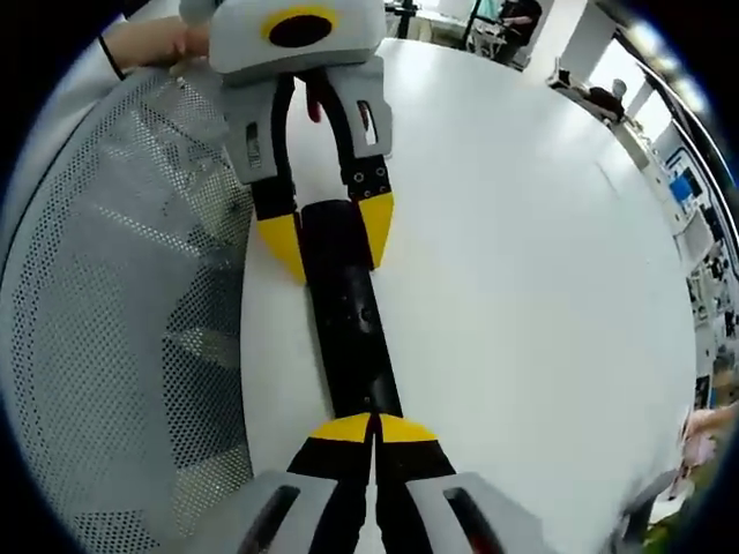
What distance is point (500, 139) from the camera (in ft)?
0.746

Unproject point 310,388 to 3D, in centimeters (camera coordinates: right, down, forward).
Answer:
(-3.8, 5.6, 13.8)

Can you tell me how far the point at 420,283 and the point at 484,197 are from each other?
110mm

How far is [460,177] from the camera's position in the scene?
0.643 feet

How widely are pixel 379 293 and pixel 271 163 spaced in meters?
0.103

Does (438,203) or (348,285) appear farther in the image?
(438,203)

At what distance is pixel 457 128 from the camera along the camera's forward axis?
0.730 feet

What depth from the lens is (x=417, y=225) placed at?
6.91 inches

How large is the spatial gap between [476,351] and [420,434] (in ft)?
0.290

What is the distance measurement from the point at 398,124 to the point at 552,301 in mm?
233

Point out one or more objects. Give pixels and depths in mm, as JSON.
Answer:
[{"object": "remote", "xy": [349, 317], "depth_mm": 137}]

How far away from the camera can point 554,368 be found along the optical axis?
0.495 ft

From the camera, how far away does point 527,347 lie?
155 mm

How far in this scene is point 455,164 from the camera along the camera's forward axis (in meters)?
0.201

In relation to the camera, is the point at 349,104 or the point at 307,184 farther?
the point at 307,184

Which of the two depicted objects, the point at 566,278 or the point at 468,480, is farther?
the point at 566,278

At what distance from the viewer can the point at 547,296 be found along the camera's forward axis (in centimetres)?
16.9

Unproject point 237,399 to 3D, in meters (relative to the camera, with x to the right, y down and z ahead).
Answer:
(-0.098, 0.076, 0.146)
